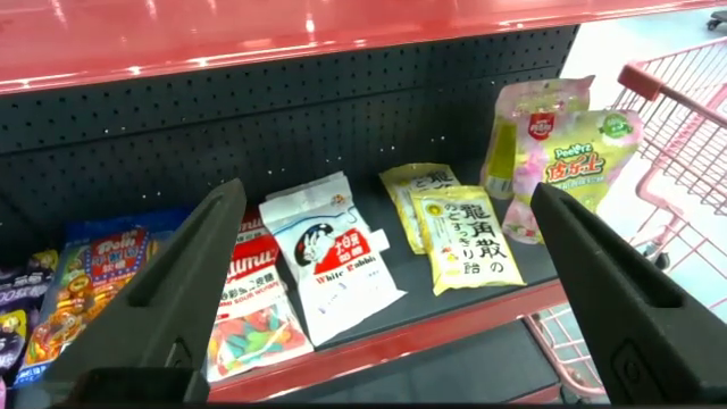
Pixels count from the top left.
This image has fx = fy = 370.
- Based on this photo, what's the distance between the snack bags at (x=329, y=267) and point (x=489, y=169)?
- 31.1 cm
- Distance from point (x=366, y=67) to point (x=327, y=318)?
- 36.2 cm
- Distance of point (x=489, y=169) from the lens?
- 61.6 cm
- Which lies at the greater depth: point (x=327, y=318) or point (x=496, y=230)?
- point (x=496, y=230)
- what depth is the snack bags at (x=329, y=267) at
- 50.9 cm
